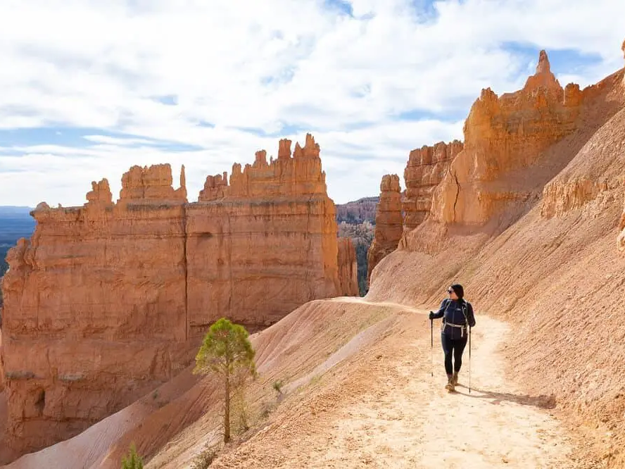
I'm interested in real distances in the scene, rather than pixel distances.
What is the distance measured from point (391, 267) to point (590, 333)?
760 inches

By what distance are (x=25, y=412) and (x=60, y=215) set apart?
553 inches

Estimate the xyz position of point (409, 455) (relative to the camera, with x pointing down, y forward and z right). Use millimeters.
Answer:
(3041, 7494, 1331)

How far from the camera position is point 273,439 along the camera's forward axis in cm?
860

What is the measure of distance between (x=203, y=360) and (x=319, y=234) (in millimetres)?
18249

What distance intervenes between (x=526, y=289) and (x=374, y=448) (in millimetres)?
10544

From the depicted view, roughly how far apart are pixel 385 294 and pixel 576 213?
36.7 ft

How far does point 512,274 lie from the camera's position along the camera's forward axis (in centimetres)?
1807

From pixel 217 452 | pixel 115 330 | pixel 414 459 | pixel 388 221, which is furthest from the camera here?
pixel 388 221

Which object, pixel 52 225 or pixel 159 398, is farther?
pixel 52 225

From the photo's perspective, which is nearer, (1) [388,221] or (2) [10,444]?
(2) [10,444]

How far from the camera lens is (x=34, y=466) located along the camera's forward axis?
31961mm

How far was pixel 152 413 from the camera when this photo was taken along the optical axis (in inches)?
1181

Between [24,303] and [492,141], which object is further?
[24,303]

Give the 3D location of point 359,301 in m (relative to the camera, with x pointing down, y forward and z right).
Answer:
(3.36, 27.16, 2.34)

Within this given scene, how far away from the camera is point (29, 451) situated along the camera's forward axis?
36614 millimetres

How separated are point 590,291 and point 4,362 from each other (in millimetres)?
40775

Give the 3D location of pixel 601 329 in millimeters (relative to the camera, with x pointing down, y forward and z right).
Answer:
(1654, 9511, 5007)

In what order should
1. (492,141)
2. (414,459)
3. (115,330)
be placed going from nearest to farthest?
(414,459), (492,141), (115,330)

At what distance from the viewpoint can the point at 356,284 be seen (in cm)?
4150

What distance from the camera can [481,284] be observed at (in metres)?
19.5

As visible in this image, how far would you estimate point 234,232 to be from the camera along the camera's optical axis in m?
35.7

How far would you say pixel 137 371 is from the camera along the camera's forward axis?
35797mm
